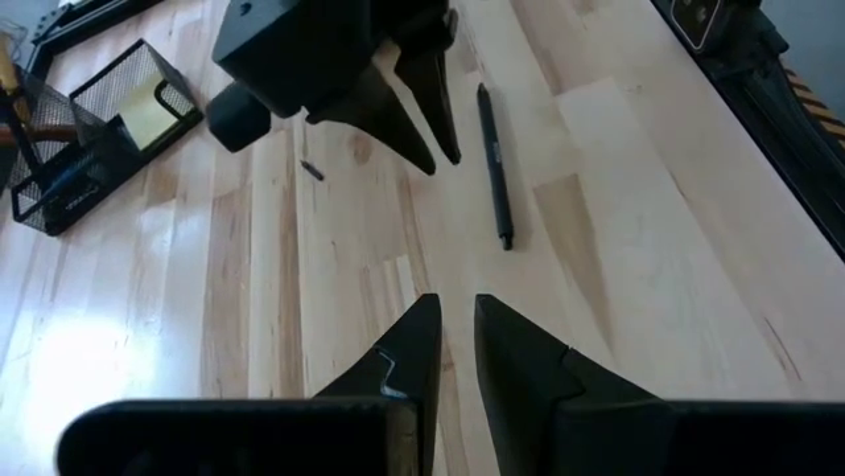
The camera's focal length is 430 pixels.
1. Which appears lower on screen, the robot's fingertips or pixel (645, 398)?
pixel (645, 398)
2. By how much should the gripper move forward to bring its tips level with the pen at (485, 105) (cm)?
about 24.8 cm
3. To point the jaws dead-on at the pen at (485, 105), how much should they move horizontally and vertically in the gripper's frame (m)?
0.035 m right, then 0.042 m up
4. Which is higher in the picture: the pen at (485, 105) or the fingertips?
the pen at (485, 105)
